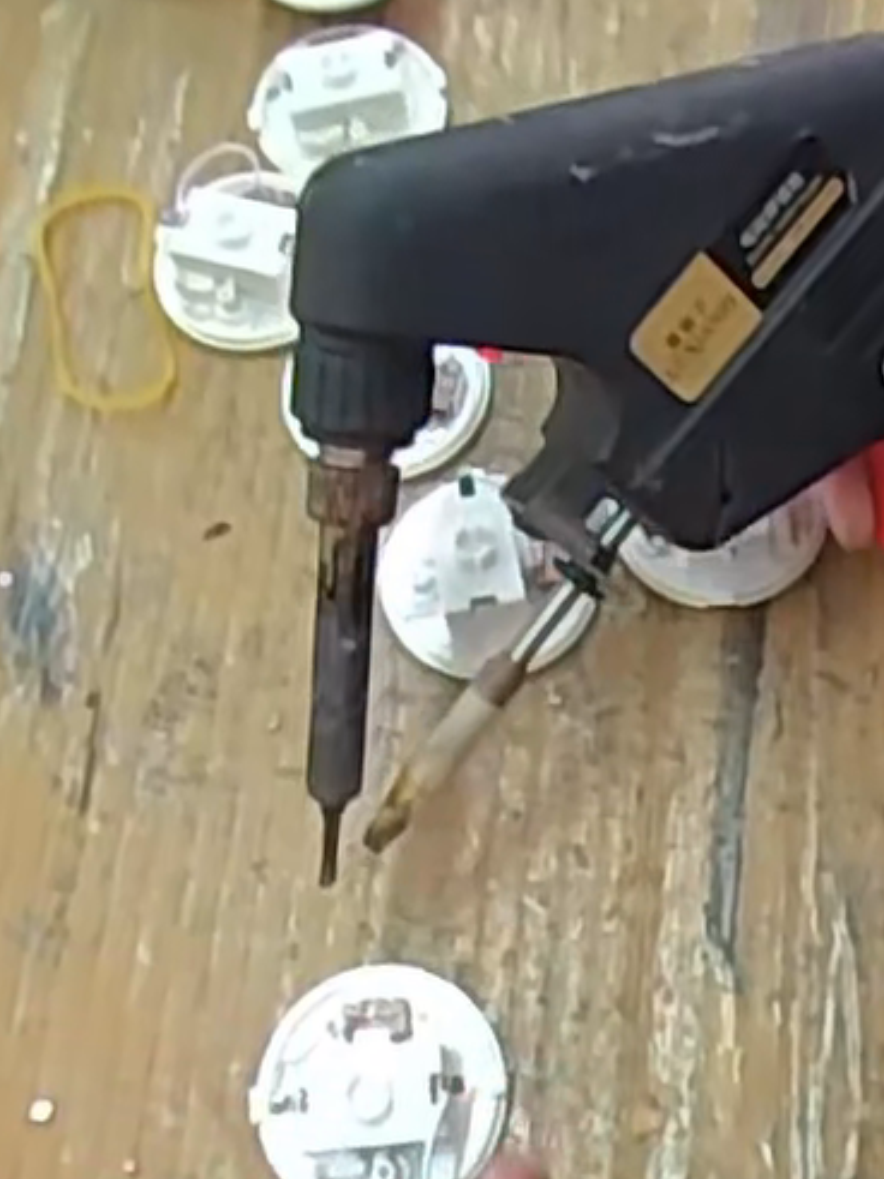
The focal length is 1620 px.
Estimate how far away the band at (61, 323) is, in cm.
32.0
